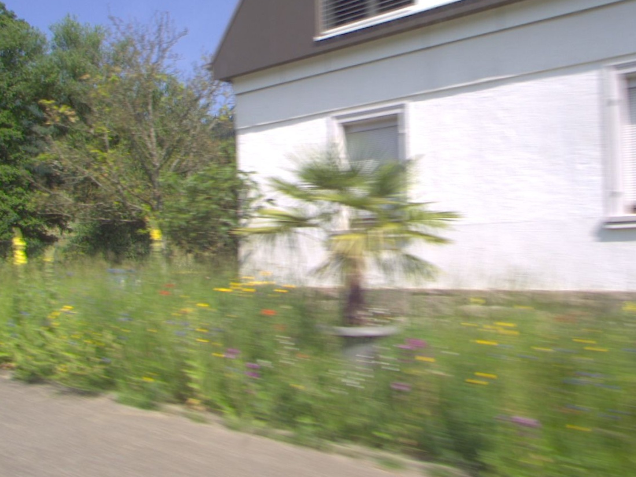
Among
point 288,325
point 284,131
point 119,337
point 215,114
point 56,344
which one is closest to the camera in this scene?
point 288,325

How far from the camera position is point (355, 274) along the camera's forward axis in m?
5.31

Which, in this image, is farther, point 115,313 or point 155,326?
point 115,313

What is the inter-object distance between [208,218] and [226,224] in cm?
76

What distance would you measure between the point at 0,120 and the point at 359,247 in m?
44.9

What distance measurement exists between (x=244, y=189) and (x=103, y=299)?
3416mm

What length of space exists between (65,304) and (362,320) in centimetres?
344

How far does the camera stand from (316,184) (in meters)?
5.27

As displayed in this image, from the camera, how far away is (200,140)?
1732 cm

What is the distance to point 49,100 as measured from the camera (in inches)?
604

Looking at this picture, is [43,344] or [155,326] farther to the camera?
[43,344]

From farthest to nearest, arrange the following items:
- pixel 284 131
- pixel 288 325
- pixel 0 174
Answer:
pixel 0 174 → pixel 284 131 → pixel 288 325

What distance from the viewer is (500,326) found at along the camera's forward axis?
13.3 feet

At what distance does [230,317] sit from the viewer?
16.8 ft

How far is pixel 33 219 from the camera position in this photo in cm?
4187

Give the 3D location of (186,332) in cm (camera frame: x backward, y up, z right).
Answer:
(-513, -81, -118)

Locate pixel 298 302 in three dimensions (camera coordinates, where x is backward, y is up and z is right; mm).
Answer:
(-5821, -625, -195)

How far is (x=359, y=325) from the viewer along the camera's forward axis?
16.3 ft

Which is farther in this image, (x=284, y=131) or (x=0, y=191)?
(x=0, y=191)

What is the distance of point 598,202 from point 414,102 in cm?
272

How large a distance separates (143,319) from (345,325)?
192 centimetres

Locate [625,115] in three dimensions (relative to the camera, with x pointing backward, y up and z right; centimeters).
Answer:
(-636, 133, 348)

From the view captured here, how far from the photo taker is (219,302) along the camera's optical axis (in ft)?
18.7
